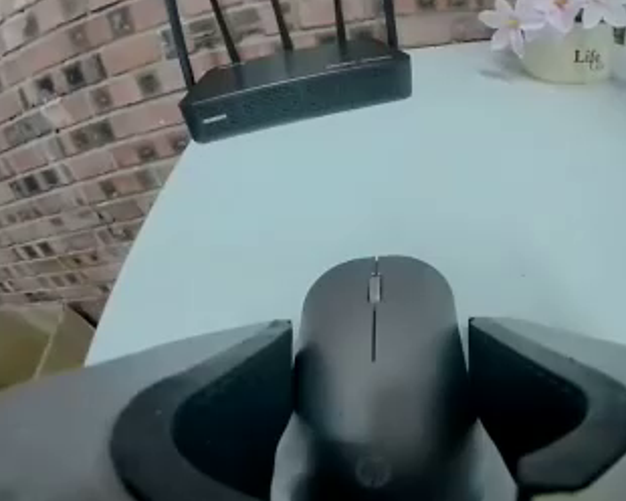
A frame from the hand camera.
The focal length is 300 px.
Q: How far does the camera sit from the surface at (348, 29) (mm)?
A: Around 423 millimeters.
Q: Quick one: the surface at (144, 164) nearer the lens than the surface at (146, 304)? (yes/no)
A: No.
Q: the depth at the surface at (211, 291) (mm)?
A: Around 168 millimeters.
